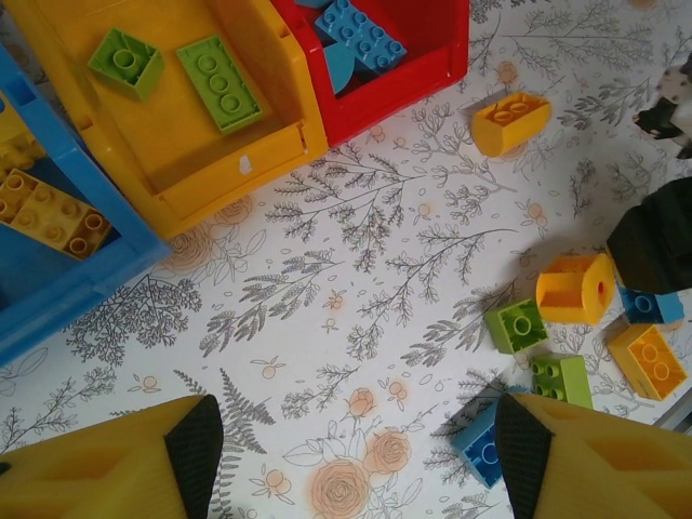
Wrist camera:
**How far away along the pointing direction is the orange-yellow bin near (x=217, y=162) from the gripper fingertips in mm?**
roughly 176 mm

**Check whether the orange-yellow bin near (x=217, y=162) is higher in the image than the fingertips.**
yes

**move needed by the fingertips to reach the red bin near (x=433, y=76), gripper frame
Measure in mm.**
right: 55 mm, up: 60 mm, forward: 250 mm

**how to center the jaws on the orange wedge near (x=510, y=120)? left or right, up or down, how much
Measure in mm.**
right: 116 mm, up: 30 mm

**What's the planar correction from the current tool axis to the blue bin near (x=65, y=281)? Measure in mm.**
left: 146 mm, down: 30 mm

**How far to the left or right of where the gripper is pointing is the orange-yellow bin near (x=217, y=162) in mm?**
left: 80 mm

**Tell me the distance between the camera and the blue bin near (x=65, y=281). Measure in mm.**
roughly 210 mm

